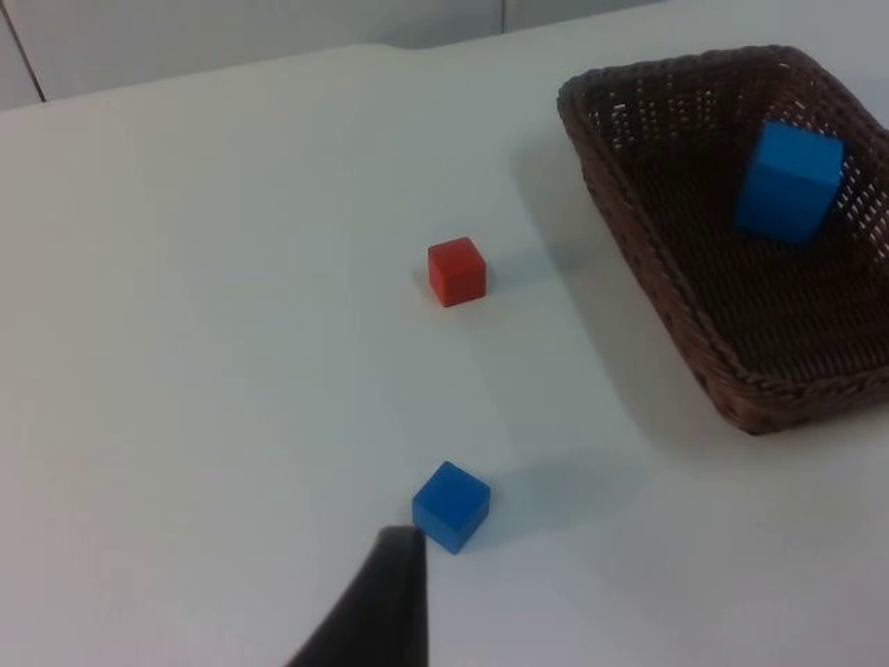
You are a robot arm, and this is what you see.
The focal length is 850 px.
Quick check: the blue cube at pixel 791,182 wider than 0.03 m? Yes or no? yes
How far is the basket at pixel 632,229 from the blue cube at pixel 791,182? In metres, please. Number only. 0.114
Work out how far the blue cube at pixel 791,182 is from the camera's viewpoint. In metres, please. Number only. 0.528
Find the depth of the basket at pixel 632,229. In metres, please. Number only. 0.495
